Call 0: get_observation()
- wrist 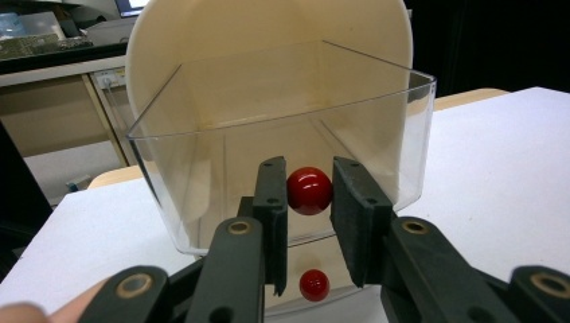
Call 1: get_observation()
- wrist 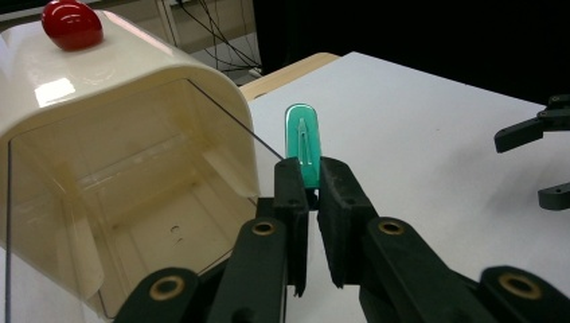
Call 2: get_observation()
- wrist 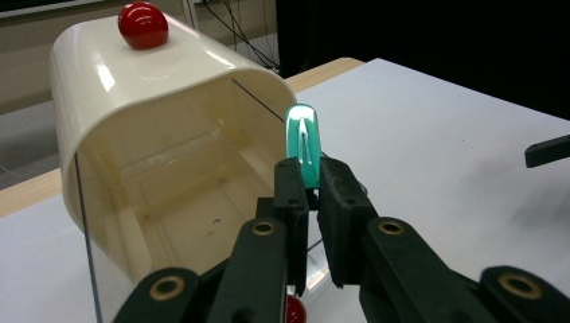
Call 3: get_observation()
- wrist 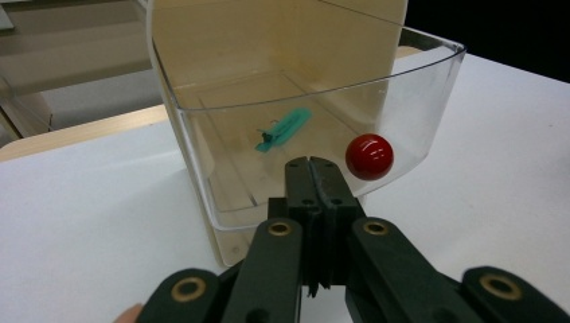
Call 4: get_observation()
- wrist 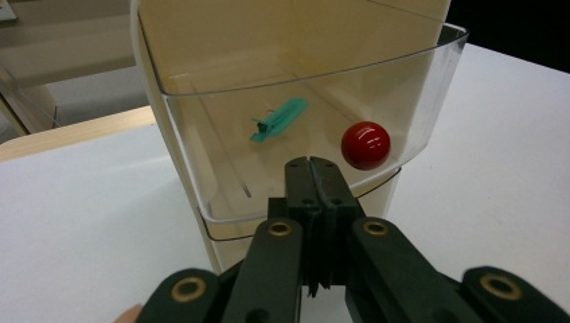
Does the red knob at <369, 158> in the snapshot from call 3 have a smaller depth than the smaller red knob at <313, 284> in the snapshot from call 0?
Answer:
Yes.
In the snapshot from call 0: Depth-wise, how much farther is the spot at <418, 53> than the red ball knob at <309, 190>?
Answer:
1.338 m.
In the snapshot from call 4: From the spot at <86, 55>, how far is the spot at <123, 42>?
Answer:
0.157 m.
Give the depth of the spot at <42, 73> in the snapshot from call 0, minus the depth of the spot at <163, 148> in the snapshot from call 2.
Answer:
0.941 m.
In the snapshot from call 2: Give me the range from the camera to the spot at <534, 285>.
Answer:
0.055 m.
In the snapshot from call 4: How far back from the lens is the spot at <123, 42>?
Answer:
1.277 m.
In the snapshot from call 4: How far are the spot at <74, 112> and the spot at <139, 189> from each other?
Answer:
1.722 m.
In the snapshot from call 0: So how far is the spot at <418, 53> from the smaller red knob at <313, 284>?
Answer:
1.549 m.
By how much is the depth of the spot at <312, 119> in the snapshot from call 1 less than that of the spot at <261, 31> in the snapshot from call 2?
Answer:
1.622 m.
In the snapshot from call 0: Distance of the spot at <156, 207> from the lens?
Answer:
0.349 m.
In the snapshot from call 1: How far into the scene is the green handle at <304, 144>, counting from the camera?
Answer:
0.121 m.
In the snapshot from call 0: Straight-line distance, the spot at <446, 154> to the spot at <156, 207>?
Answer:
0.367 m.
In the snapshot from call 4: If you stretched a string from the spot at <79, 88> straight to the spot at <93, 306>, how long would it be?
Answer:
2.128 m.
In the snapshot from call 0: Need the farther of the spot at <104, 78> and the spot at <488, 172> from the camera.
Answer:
The spot at <104, 78>.
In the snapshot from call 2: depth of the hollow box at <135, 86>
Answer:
0.130 m.
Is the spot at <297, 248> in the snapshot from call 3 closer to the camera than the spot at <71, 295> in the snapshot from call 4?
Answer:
Yes.
